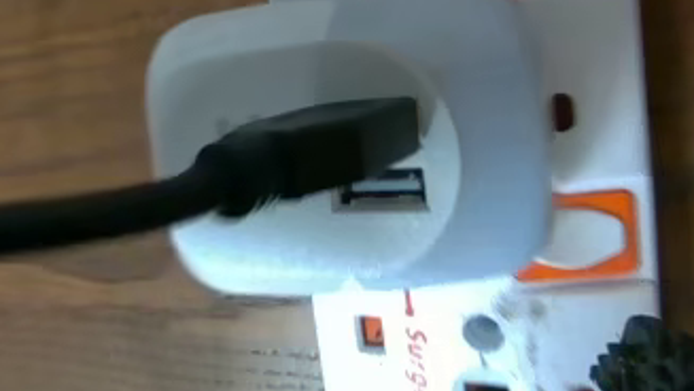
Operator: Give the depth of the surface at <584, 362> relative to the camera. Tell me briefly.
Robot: 5.4 inches.
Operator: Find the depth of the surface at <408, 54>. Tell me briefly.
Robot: 3.9 inches from the camera.
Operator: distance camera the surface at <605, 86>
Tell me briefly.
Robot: 4.9 inches or so.
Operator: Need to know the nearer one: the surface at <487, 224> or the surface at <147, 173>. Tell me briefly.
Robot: That's the surface at <487, 224>.
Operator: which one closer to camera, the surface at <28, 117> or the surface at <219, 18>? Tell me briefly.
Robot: I'd say the surface at <219, 18>.
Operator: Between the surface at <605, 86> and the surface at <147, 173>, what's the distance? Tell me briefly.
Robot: They're about 4.7 inches apart.
